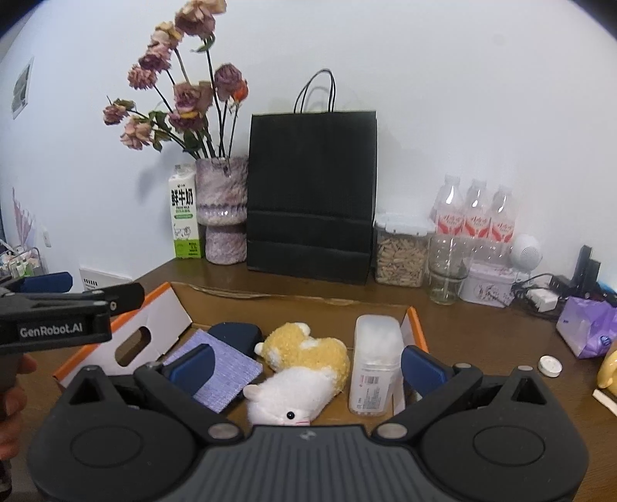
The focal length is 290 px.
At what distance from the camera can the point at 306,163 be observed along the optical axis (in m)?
0.516

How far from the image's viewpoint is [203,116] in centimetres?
46.2

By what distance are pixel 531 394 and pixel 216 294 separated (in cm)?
37.0

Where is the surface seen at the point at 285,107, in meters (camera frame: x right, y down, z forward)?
(-0.056, -0.396, 0.579)

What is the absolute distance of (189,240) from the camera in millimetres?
672

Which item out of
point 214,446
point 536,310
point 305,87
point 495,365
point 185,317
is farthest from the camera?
point 305,87

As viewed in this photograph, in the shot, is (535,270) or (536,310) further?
(535,270)

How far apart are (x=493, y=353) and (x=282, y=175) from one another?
0.489m

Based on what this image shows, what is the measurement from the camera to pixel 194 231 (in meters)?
0.662

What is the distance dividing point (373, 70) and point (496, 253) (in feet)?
1.558

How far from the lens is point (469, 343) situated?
0.377m

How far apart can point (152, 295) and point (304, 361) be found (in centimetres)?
22.6

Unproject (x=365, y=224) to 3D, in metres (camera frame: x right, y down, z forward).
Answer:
(0.104, -0.101, 0.520)

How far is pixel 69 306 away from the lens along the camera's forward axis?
0.326 feet

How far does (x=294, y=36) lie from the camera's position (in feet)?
1.629

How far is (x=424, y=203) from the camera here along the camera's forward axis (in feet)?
1.911

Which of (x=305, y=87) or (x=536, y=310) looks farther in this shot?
(x=305, y=87)

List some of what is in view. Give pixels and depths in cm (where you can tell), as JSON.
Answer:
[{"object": "white cap", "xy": [550, 366]}, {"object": "open cardboard box", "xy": [414, 323], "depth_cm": 29.8}, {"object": "purple tissue pack", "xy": [590, 324]}, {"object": "purple cloth", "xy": [221, 377], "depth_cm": 26.9}, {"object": "yellow-and-white plush toy", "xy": [304, 367], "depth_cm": 26.3}, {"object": "glass", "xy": [447, 270]}]
